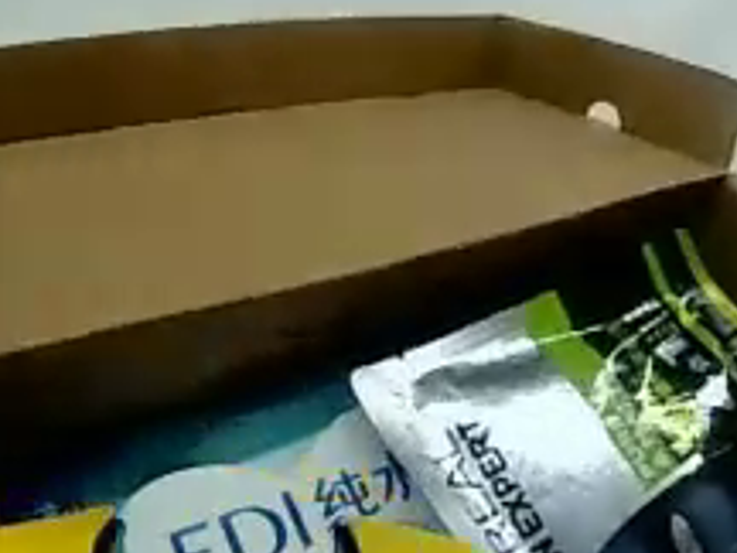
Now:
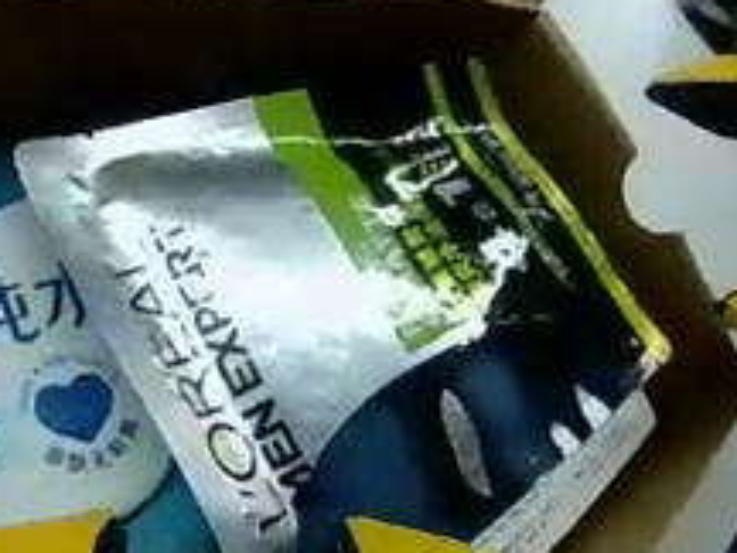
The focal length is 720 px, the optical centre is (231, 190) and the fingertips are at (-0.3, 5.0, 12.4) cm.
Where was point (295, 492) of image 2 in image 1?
out of view
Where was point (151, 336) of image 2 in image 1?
[464, 503]
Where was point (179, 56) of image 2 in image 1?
[457, 274]
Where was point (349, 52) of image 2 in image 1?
[584, 245]
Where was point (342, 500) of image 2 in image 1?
out of view
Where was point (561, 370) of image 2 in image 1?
out of view
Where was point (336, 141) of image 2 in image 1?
[582, 331]
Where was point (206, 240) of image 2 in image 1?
[495, 426]
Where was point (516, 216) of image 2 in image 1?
[724, 361]
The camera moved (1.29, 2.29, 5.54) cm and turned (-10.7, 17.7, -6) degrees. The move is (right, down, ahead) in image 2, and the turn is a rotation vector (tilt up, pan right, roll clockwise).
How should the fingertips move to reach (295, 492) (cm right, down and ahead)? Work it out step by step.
Match in image 1: out of view, so can't triangulate
Estimated depth ~ 12.8 cm
Right of the camera ~ 1.2 cm
Down from the camera ~ 5.7 cm
From the fingertips = (right, down, depth) - fingertips = (1.2, 5.7, 12.8) - (-0.3, 5.0, 12.4) = (1.5, 0.7, 0.4) cm
Between the fingers? yes
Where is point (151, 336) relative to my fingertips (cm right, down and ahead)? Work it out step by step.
Match in image 1: (464, 503)
Lens distortion: too large to triangulate
Estimated depth ~ 13.6 cm
Right of the camera = (x - centre x) * depth / focal length = (151 - 231) * 13.6 / 720 = -1.5 cm
Down from the camera = (y - centre y) * depth / focal length = (336 - 190) * 13.6 / 720 = 2.8 cm
From the fingertips = (right, down, depth) - fingertips = (-1.5, 2.8, 13.6) - (-0.3, 5.0, 12.4) = (-1.2, -2.2, 1.2) cm
Between the fingers? no
